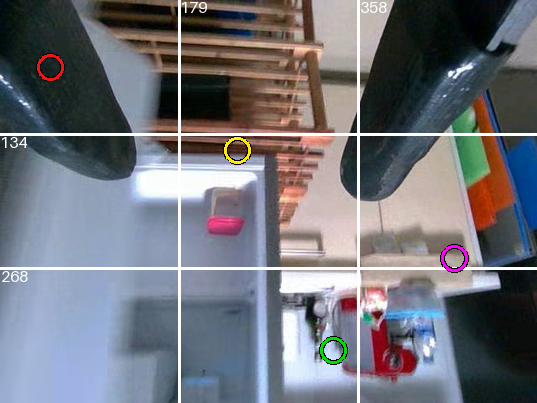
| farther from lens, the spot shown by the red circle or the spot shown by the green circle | The spot shown by the green circle |
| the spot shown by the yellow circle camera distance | 23 inches |
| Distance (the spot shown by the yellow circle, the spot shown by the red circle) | 20 inches |
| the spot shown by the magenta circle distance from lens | 38 inches |
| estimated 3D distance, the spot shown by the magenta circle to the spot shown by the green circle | 23 inches |
